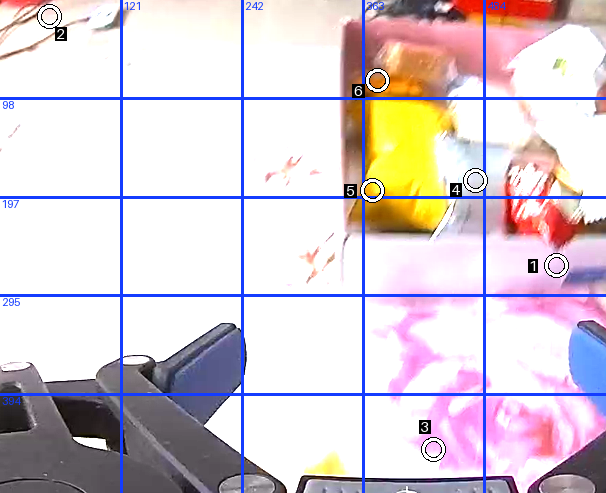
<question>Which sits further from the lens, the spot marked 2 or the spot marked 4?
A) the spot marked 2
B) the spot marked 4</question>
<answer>A</answer>
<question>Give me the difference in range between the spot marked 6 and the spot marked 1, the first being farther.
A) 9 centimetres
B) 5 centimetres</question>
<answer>A</answer>
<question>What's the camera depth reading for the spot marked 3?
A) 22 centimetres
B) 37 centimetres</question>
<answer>A</answer>
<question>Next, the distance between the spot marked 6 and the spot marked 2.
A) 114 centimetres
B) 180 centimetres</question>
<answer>A</answer>
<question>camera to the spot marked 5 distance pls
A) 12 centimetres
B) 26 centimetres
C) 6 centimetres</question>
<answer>B</answer>
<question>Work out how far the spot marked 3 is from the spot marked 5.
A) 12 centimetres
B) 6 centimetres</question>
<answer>A</answer>
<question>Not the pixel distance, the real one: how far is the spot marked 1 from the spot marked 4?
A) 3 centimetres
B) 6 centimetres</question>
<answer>B</answer>
